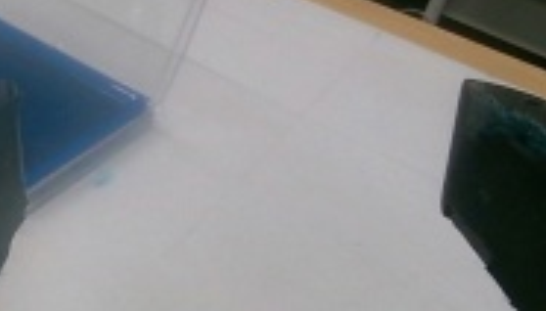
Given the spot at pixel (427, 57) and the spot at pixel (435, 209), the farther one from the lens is the spot at pixel (427, 57).
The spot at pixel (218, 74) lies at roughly 36.9 cm from the camera.
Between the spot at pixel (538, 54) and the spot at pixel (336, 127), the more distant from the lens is the spot at pixel (538, 54).
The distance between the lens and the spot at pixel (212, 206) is 28.0 cm.
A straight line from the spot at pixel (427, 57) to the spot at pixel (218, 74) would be 16.5 cm long.
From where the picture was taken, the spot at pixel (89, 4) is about 31.6 cm away.
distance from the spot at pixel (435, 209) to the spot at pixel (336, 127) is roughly 6.9 cm
